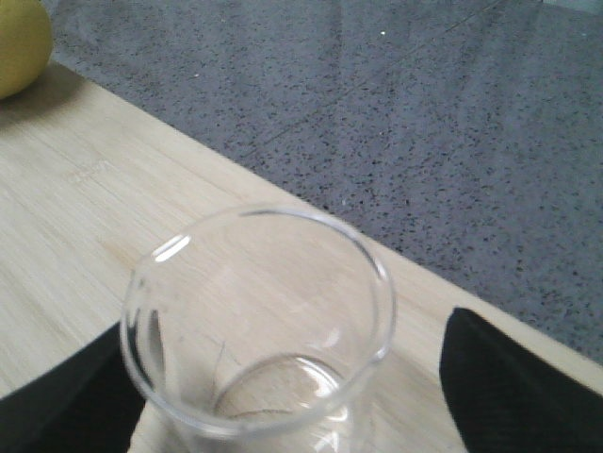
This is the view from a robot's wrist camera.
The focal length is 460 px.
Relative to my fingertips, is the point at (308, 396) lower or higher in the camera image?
lower

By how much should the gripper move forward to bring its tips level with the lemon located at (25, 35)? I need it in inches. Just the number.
6.0

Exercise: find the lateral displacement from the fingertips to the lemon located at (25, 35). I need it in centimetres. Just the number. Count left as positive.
13.8

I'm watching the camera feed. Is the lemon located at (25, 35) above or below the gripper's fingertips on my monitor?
above

